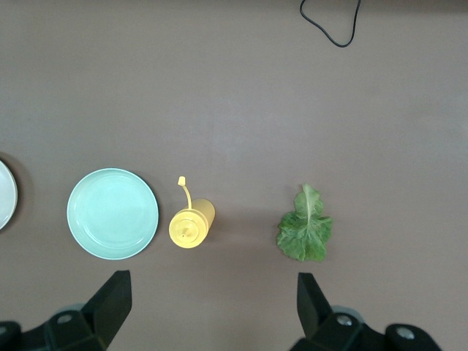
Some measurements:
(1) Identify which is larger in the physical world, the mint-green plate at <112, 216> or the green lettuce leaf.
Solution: mint-green plate
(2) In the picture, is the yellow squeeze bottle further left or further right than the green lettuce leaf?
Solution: left
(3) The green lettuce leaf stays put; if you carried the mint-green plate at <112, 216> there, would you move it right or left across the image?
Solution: right
